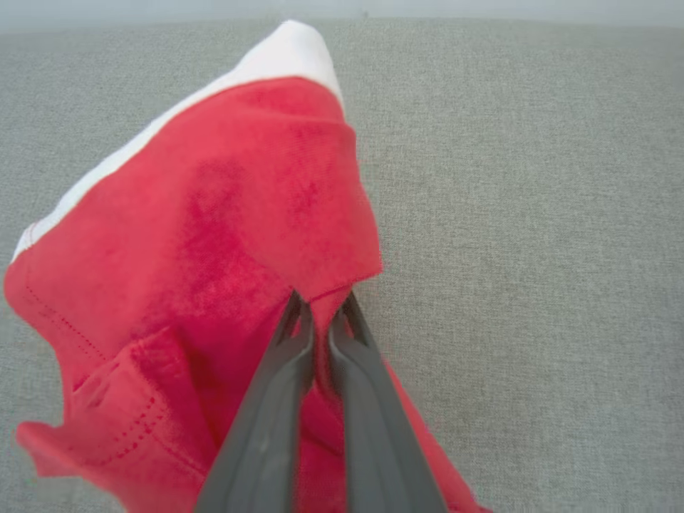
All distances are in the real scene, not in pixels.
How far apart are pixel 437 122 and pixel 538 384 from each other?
156 mm

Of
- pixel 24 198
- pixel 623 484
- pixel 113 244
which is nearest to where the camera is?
pixel 113 244

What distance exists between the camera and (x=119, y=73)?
248 millimetres

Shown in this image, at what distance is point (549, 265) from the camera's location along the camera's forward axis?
183mm

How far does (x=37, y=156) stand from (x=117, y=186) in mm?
190

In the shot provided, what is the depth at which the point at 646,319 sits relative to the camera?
17.3cm

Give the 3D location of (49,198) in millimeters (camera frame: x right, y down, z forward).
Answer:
(-182, -36, 209)

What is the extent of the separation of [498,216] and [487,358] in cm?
7.6

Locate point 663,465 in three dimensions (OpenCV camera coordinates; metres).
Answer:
(0.146, 0.095, 0.155)

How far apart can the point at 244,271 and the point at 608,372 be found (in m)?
0.176

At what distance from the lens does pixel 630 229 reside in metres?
0.189

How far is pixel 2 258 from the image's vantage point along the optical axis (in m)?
0.198

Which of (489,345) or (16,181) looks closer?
(489,345)

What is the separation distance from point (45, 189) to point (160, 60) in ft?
0.405

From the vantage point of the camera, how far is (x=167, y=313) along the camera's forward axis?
106mm

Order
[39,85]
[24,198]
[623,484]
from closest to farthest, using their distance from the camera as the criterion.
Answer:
[623,484], [24,198], [39,85]

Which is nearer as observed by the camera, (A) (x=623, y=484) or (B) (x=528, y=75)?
(A) (x=623, y=484)

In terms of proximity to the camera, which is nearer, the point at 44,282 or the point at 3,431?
the point at 44,282

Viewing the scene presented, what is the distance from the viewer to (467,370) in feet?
0.551

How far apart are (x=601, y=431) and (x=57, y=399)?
0.266 m

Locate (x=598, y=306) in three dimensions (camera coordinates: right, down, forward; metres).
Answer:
(0.128, 0.025, 0.176)

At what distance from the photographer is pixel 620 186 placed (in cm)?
19.9

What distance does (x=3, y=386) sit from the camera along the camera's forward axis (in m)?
0.176
